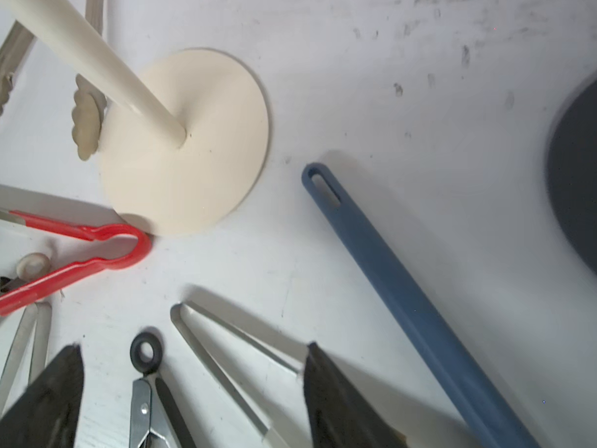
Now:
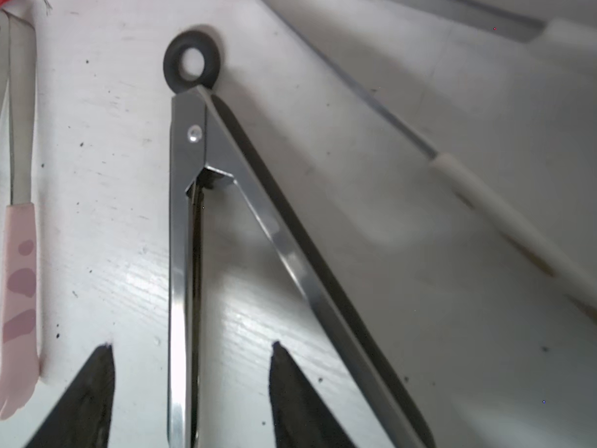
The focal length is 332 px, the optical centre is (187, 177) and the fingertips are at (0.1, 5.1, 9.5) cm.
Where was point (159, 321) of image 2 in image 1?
out of view
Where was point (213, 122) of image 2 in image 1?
[155, 400]
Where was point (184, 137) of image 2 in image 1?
[138, 410]
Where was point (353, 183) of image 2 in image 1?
[235, 440]
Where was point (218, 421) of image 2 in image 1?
out of view
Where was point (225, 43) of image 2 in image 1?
[165, 339]
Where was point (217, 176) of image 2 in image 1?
[156, 437]
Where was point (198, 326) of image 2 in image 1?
out of view
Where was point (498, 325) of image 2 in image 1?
out of view
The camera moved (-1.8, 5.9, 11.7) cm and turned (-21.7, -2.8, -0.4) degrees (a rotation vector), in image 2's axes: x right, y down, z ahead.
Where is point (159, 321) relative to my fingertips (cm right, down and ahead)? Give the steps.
Match in image 1: out of view, so can't triangulate
Depth ≈ 14.5 cm
Right of the camera ≈ -1.2 cm
Down from the camera ≈ 5.9 cm
From the fingertips = (right, down, depth) − fingertips = (-1.2, 5.9, 14.5) − (0.1, 5.1, 9.5) = (-1.3, 0.8, 5.0) cm
Between the fingers? no
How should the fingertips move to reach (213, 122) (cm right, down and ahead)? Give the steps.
Match in image 1: (155, 400)
Lens distortion: small, but non-square pixels can throw off triangulation
Depth ≈ 11.0 cm
Right of the camera = (x − centre x) × depth / focal length = (213 − 187) × 11.0 / 332 = 0.9 cm
Down from the camera = (y − centre y) × depth / focal length = (122 − 177) × 11.0 / 332 = -1.8 cm
From the fingertips = (right, down, depth) − fingertips = (0.9, -1.8, 11.0) − (0.1, 5.1, 9.5) = (0.8, -6.9, 1.5) cm
Between the fingers? no
